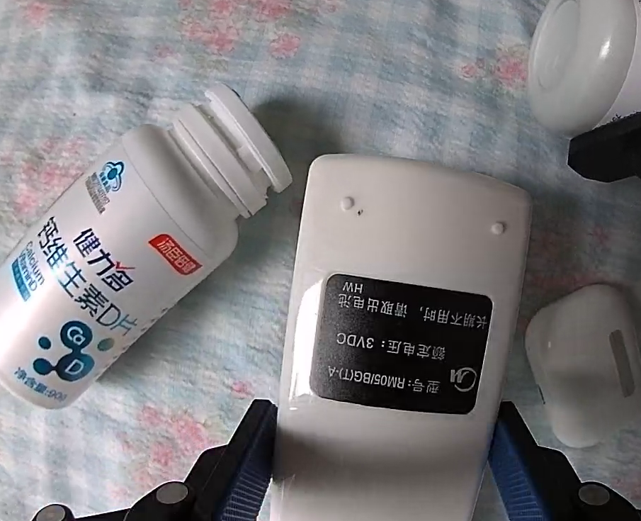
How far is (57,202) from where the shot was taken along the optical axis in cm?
10.0

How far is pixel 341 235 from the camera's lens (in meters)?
0.097

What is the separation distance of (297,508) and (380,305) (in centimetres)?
5.6

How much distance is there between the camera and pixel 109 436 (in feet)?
0.440

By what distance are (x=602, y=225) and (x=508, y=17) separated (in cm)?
8.8

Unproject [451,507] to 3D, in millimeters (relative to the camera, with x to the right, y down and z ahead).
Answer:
(32, 62, 94)

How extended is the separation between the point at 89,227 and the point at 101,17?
0.103m

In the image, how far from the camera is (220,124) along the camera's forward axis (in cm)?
10.3

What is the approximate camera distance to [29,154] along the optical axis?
0.136 m

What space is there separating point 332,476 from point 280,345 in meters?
0.050

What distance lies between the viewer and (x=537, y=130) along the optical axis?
138 millimetres

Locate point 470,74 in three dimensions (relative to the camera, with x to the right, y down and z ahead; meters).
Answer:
(0.051, -0.067, 0.139)

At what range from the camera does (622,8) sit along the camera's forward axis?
0.087m

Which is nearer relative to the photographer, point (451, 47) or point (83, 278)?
point (83, 278)

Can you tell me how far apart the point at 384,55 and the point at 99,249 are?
0.109 m

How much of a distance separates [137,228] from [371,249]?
55 millimetres

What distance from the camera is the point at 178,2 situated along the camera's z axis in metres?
0.138

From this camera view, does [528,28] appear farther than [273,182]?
Yes

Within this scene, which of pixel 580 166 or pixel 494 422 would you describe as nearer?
pixel 494 422

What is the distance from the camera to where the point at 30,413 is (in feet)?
0.435

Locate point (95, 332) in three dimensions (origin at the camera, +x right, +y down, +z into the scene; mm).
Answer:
(-58, 17, 100)
